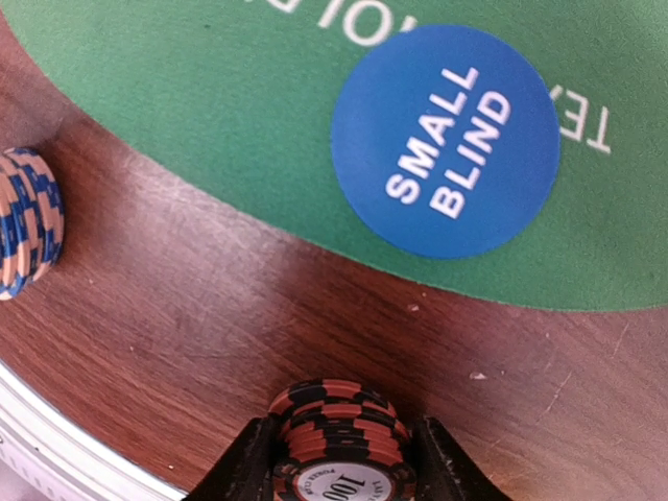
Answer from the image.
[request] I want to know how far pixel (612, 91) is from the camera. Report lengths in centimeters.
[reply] 6.2 centimeters.
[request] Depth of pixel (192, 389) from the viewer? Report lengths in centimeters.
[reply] 9.7 centimeters.
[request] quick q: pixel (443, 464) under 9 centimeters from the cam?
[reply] Yes.
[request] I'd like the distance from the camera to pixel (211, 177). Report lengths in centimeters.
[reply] 7.4 centimeters.
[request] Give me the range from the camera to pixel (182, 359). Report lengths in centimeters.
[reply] 9.3 centimeters.
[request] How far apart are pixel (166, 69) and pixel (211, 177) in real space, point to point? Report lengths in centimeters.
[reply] 2.8 centimeters.
